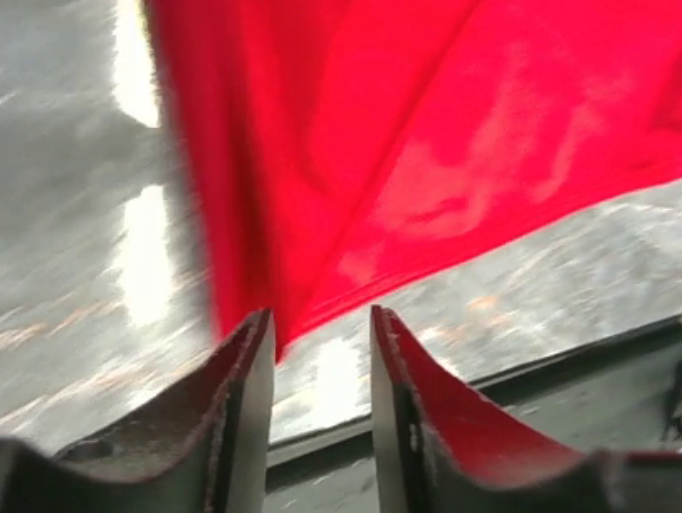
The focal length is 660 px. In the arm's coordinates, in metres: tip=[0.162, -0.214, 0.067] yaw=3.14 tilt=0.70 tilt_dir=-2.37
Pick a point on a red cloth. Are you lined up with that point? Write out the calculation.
Red cloth: at (435, 44)
Spot straight below the gripper: (216, 239)
Gap right in the image ≈ 0.077 m
Gap up in the image ≈ 0.051 m
Image right, in the arm's axes = (cos(yaw), sin(yaw)) = (cos(3.14), sin(3.14)) = (-1.000, 0.002)
Image up, in the arm's axes = (-sin(yaw), cos(yaw)) = (-0.002, -1.000)
Move = gap right × image right + gap up × image up = 0.077 × (-1.000, 0.002) + 0.051 × (-0.002, -1.000) = (-0.077, -0.051) m
Target = tip + move = (0.162, -0.214) + (-0.077, -0.051) = (0.085, -0.265) m
Length of the move = √((-0.077)² + (-0.051)²) = 0.092 m
Lined up (within 0.02 m)? 0.092 ≥ 0.02, so no
